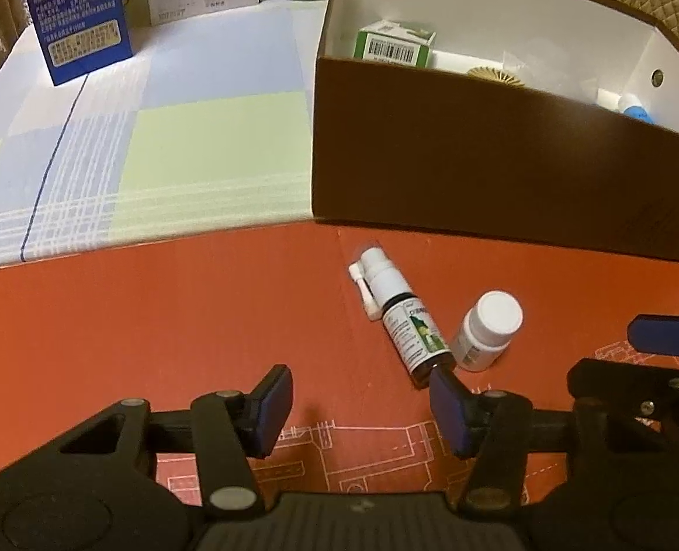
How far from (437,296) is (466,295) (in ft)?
0.061

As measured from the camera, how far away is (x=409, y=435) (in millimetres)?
212

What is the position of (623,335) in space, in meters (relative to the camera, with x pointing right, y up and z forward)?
(0.192, -0.042, 0.248)

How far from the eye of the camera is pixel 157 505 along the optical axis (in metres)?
0.056

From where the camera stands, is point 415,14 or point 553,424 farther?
point 415,14

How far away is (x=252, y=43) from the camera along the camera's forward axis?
39.2cm

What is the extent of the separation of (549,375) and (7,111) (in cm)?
52.6

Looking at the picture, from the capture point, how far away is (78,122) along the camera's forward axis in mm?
320

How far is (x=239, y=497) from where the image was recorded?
0.204 feet

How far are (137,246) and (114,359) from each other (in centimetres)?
7.8

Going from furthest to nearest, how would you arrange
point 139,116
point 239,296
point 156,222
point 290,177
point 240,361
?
point 139,116, point 290,177, point 156,222, point 239,296, point 240,361

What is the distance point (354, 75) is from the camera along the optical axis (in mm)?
184

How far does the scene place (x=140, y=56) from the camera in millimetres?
374

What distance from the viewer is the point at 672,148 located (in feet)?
0.619

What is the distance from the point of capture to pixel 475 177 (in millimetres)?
235

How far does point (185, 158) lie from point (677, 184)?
344 mm

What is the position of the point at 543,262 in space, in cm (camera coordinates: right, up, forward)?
(14.0, 0.9, 27.7)

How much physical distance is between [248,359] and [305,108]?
0.213m

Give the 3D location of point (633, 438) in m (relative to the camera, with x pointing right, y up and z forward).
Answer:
(0.062, -0.035, 0.072)

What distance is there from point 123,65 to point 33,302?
0.265 m

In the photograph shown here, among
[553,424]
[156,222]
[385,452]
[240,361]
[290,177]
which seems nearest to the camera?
[553,424]

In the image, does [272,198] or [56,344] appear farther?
[272,198]

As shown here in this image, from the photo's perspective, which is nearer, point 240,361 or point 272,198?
point 240,361
